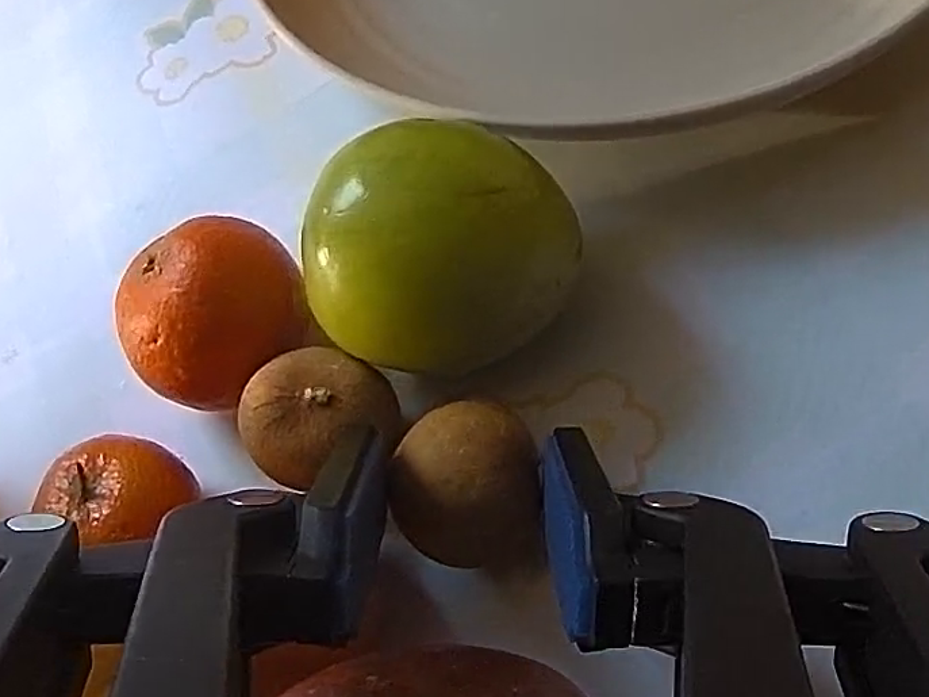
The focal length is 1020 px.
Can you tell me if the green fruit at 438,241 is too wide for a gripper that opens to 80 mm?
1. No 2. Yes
1
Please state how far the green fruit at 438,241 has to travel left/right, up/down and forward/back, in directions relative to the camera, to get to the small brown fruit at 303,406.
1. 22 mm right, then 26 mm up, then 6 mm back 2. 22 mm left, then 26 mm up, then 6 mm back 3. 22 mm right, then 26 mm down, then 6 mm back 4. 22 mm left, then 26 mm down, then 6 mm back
4
